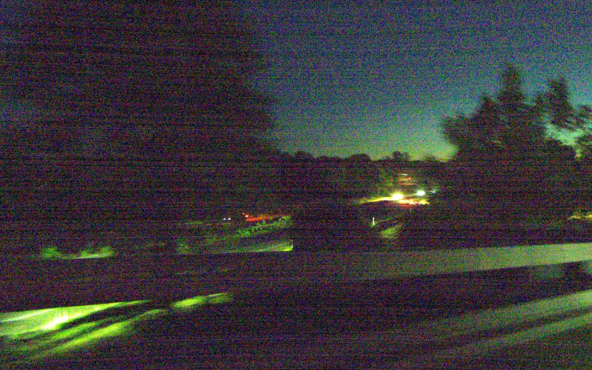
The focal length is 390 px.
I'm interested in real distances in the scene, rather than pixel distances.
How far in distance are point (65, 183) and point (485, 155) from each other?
11831 millimetres

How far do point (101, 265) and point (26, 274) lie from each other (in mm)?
5065

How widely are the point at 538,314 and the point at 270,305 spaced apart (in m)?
2.97

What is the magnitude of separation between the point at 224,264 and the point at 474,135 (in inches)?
974

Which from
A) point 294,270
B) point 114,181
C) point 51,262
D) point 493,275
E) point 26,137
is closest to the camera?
point 493,275

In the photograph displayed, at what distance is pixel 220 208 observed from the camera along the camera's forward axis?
56.0 feet

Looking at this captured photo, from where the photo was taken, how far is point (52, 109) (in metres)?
10.7

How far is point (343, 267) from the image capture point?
16401mm

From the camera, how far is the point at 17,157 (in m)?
11.2

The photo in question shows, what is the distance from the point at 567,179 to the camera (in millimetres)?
12942

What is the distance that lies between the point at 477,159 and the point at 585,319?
880 cm

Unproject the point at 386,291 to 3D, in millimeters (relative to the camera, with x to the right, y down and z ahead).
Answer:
(606, 679, 2560)

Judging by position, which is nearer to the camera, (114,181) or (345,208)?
(114,181)

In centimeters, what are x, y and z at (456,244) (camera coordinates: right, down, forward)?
(505, 179, 1210)

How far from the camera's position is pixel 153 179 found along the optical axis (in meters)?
12.9

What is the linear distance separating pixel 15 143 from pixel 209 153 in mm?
5168

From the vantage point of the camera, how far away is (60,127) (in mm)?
11253

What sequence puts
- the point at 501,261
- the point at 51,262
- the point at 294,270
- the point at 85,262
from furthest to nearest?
the point at 85,262
the point at 51,262
the point at 294,270
the point at 501,261

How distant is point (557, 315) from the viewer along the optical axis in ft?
12.0

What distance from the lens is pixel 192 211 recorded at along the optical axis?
2045cm

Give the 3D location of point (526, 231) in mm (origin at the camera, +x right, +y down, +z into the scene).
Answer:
(6499, 1248, 10744)

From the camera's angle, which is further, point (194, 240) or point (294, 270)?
point (194, 240)

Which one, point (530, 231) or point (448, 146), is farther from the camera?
point (448, 146)
